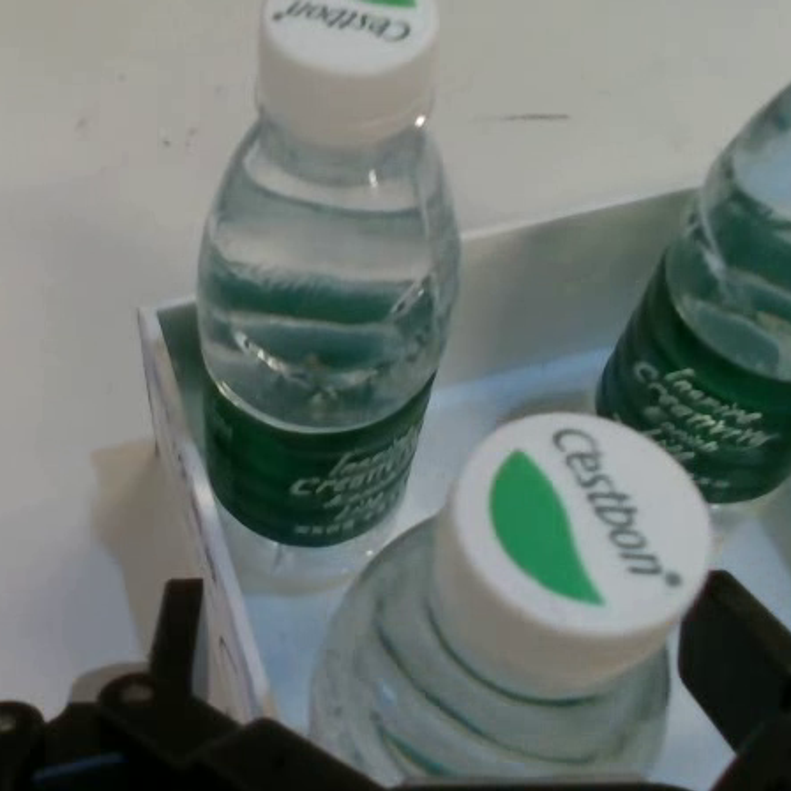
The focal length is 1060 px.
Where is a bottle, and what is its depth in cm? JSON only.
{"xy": [331, 242], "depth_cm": 21.9}
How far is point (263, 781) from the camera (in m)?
0.10
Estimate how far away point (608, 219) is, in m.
0.32
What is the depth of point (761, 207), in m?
0.24
